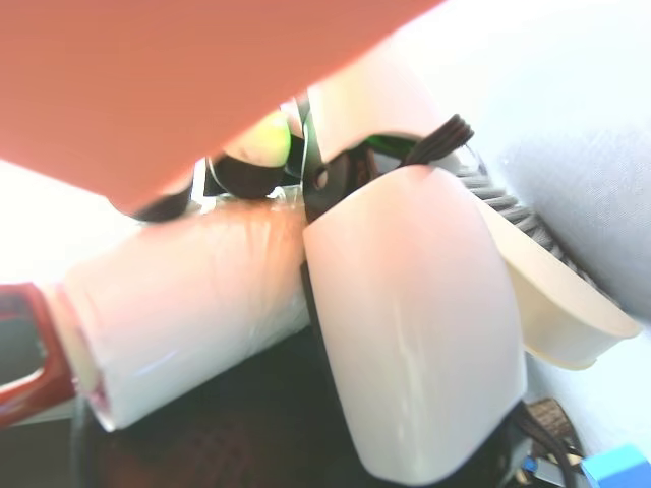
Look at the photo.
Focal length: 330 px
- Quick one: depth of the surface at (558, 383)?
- 31.0 cm, roughly.
